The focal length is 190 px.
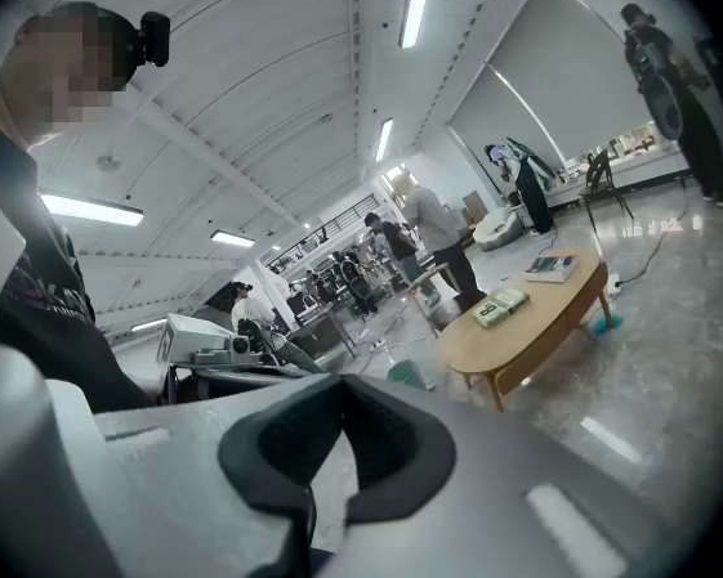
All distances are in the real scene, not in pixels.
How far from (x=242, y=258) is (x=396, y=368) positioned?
15.449ft

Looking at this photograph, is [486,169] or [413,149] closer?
[486,169]

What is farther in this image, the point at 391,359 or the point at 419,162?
the point at 419,162

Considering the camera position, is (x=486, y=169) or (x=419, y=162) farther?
(x=419, y=162)

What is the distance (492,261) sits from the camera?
8.774 ft

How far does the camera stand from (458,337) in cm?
94.5

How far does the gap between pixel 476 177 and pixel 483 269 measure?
2447 millimetres

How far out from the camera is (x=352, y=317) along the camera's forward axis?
463.3cm

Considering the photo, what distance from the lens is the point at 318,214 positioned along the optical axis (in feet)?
14.712

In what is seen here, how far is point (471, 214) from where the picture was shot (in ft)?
14.916

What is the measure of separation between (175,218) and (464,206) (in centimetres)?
600.9

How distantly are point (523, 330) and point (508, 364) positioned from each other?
0.175 metres

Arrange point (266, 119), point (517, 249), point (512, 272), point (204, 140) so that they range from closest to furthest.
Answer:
point (204, 140), point (266, 119), point (512, 272), point (517, 249)

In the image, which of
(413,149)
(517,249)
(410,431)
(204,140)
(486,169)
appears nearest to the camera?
(410,431)

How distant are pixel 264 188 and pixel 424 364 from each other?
3280mm

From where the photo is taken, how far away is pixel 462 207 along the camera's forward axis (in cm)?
471.6

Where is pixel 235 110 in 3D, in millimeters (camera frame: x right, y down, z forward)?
(-1156, -1679, 1173)

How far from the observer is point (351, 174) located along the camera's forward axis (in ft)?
13.438

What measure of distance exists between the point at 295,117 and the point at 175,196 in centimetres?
171.0

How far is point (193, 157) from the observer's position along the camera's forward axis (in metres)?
1.324

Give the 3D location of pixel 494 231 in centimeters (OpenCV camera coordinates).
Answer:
(236.4, -99.2, 302.4)

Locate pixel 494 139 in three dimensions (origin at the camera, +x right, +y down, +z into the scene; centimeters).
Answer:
(258.1, -276.6, 272.3)

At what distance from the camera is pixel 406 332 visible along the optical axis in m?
2.435
